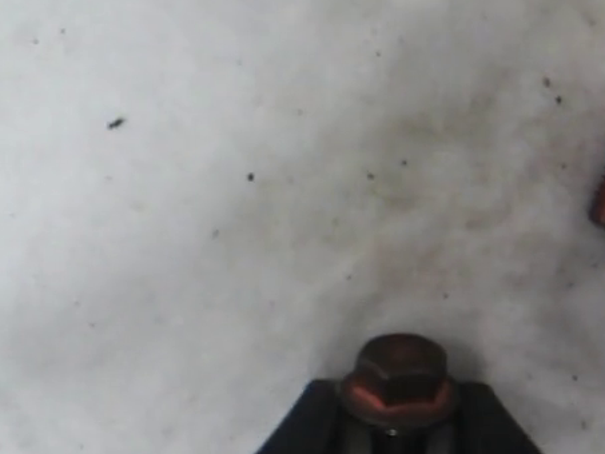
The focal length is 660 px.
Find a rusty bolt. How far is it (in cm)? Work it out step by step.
Pixel: (401, 387)
Opposite edges: (342, 383), (453, 383)
Apparent size = 453 − 342 = 111 px
Physical size ≈ 1.9 cm
Distance = focal length × physical size ÷ apparent size = 660 × 1.9 ÷ 111 = 11.3 cm
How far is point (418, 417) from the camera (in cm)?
10.6
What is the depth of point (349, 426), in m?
0.123
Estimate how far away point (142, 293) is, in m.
0.119
